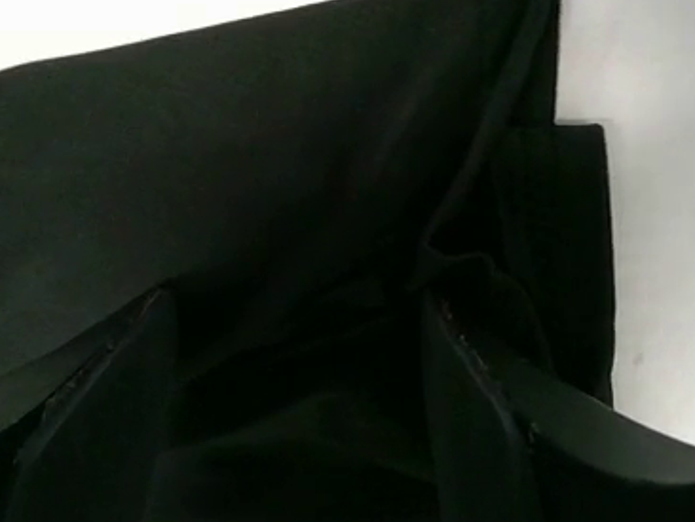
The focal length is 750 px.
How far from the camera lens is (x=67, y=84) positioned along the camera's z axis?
5.53 inches

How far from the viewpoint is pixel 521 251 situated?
14.0 cm

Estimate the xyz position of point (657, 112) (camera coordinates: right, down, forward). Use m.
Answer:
(0.056, -0.027, 0.133)

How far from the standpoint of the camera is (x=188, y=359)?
15.5cm

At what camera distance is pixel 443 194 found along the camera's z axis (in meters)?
0.138

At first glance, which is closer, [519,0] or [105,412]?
[105,412]

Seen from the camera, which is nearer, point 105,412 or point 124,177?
point 105,412

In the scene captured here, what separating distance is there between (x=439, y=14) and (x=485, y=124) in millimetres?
21

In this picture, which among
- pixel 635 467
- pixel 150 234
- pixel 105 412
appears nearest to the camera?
pixel 635 467

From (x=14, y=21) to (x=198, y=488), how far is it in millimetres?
104

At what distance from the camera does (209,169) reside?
141mm

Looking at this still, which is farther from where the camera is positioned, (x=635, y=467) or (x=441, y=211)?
(x=441, y=211)

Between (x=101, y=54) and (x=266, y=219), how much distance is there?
4.4cm

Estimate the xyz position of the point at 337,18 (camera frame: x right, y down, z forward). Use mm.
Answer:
(-2, -43, 130)

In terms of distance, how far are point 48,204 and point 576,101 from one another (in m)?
0.104

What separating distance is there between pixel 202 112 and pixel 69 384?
6.2 centimetres

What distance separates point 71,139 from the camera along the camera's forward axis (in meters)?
0.143

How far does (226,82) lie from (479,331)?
0.210 feet

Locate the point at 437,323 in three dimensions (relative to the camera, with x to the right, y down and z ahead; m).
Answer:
(0.015, 0.011, 0.129)

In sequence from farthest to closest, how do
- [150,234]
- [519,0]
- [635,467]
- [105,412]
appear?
[150,234], [519,0], [105,412], [635,467]

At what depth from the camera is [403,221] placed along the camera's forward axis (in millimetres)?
140

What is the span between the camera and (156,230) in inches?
5.77

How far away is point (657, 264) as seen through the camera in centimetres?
14.3
